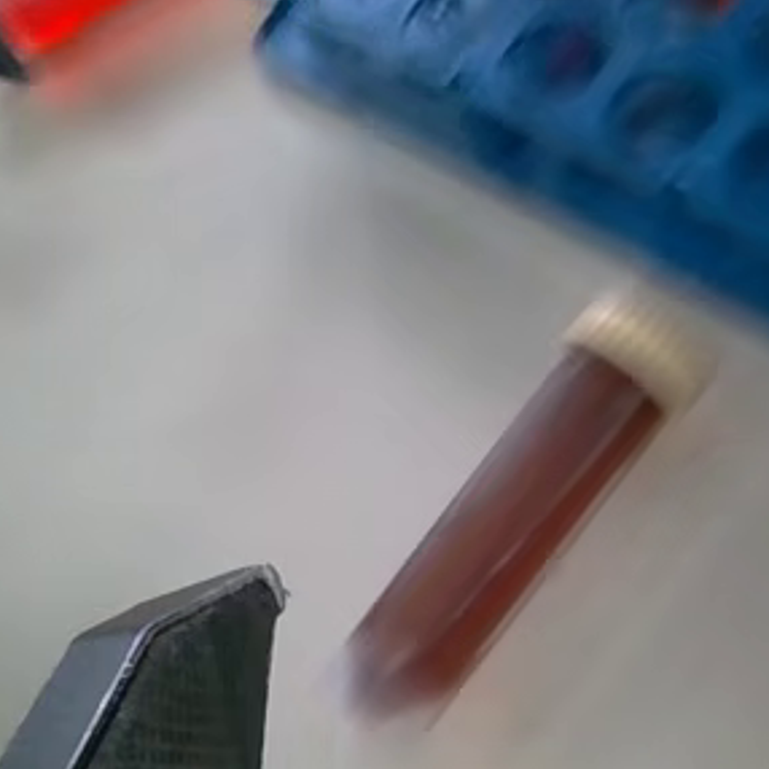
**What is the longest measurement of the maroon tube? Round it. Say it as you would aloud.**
Twelve centimetres.

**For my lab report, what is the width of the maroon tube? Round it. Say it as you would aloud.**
Three centimetres.

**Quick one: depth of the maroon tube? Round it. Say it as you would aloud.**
Twenty-four centimetres.

